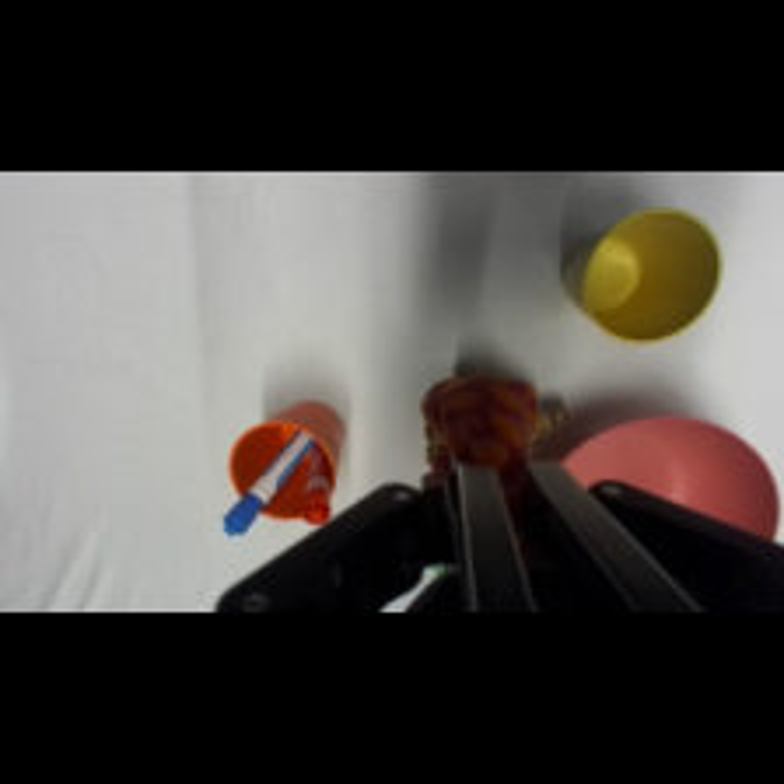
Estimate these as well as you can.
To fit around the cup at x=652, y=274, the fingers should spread 0.097 m.
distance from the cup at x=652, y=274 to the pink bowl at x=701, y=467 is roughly 0.162 m
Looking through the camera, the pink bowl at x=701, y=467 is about 0.342 m away.
